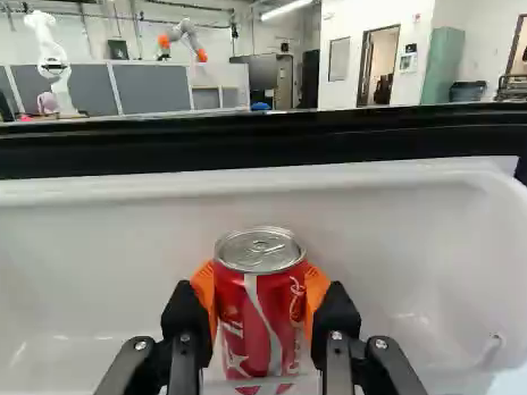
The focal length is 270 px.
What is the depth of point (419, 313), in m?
0.22
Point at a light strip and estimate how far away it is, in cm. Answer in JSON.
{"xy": [304, 1], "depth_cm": 676.3}
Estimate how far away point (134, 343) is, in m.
0.12
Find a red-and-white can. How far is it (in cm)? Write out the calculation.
Pixel: (259, 266)
Endpoints: (257, 227), (266, 375)
Span in pixels = sqrt((266 - 257)**2 + (375 - 227)**2) = 148 px
Real span ~ 8.9 cm
Depth = focal length * real span / span in pixels = 270 * 8.9 / 148 = 16.2 cm
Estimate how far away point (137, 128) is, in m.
0.16
